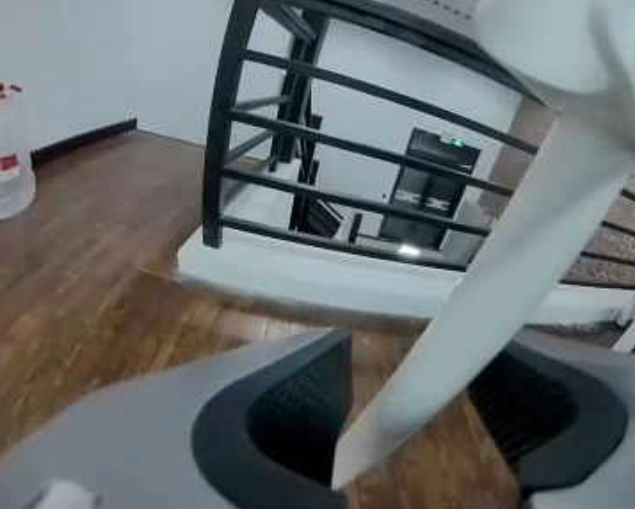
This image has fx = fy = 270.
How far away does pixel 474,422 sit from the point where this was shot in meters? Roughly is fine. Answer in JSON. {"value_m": 0.7}
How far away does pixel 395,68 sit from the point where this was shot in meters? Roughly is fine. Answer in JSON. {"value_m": 4.6}
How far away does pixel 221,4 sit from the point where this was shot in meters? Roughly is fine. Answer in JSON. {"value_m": 2.2}
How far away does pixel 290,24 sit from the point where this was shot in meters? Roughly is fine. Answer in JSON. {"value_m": 0.9}
